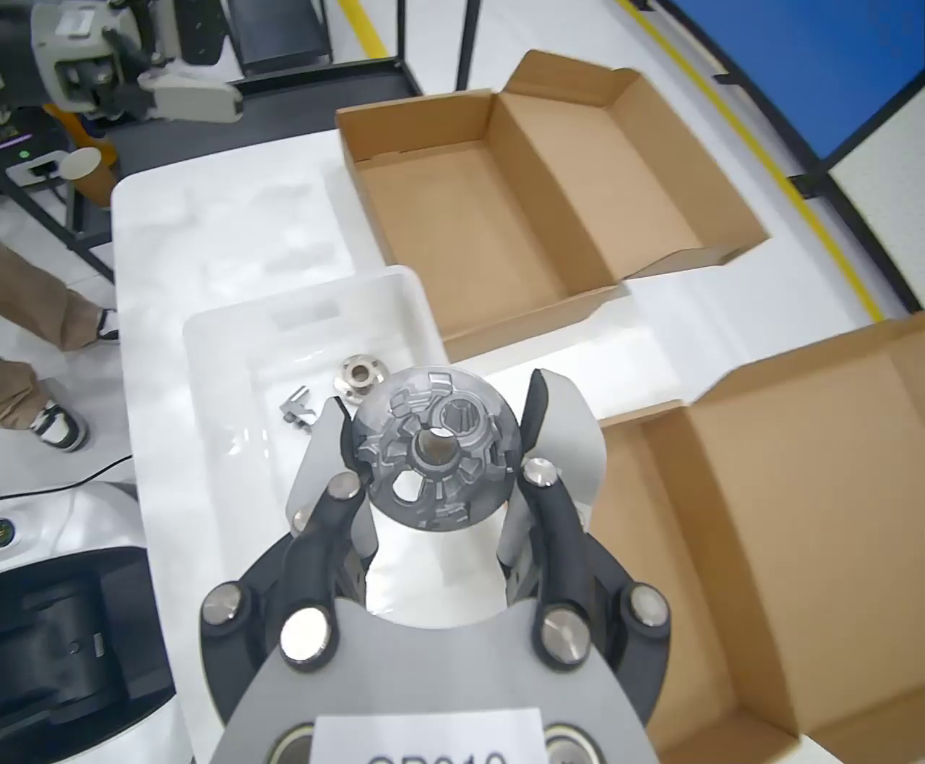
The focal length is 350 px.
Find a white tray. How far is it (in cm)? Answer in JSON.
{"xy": [217, 404], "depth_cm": 33.0}
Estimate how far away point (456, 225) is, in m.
0.44
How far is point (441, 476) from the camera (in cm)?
11.0
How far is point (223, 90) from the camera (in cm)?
20.1
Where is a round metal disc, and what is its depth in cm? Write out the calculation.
Pixel: (440, 454)
Edge pixels: (429, 367), (448, 530)
Apparent size = √((448 - 429)² + (530 - 367)²) = 164 px
Real size ≈ 5.3 cm
Distance = focal length · real size / apparent size = 350 · 5.3 / 164 = 11.3 cm
